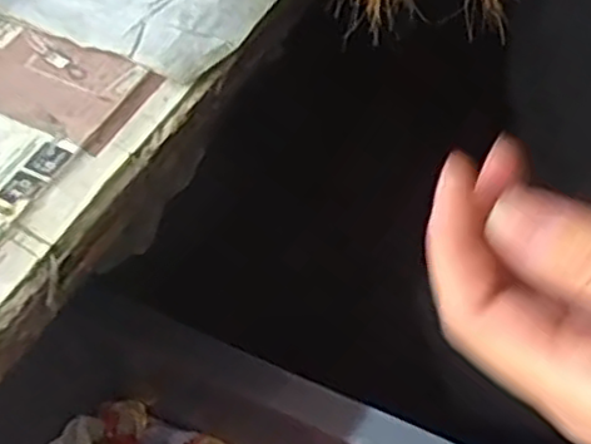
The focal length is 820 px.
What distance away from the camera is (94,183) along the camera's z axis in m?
0.308

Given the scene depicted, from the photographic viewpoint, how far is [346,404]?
38.5 cm

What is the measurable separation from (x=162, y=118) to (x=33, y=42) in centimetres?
7.2

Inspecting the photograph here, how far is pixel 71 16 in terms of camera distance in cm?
35.5

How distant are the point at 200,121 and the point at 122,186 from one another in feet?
0.148

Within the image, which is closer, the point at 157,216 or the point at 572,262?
the point at 572,262

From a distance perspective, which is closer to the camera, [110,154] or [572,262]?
[572,262]

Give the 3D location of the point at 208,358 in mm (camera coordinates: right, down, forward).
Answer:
(-45, 71, 437)

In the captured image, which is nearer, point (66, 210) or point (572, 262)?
point (572, 262)

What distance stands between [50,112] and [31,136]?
13 mm

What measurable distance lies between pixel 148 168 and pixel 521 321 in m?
0.176

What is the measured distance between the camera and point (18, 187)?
12.05 inches

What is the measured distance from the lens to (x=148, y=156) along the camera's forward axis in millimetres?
319

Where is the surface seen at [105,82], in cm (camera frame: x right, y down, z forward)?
(-7.3, -5.5, 33.1)

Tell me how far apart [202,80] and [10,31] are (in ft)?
0.294

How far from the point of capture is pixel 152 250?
38.5 cm

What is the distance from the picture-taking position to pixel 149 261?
391mm

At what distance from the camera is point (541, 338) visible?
0.183 m

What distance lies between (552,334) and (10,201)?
0.202 metres

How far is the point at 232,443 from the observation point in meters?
0.500

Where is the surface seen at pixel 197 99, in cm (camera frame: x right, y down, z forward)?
(-3.9, -4.9, 33.3)

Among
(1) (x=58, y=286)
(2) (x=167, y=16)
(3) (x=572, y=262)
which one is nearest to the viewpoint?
(3) (x=572, y=262)

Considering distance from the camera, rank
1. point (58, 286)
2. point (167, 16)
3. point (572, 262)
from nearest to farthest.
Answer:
point (572, 262) → point (58, 286) → point (167, 16)
